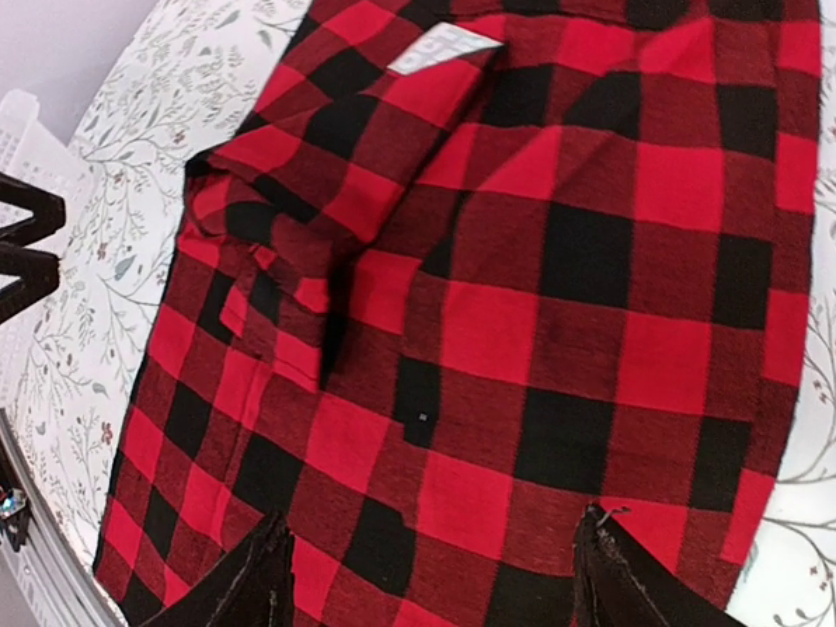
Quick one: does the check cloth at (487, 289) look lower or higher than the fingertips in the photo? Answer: In the photo, the check cloth at (487, 289) appears higher than the fingertips.
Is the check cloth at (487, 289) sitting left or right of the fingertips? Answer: Easy: right.
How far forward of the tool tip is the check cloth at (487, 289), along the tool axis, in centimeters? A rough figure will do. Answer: Around 12 centimeters to go.
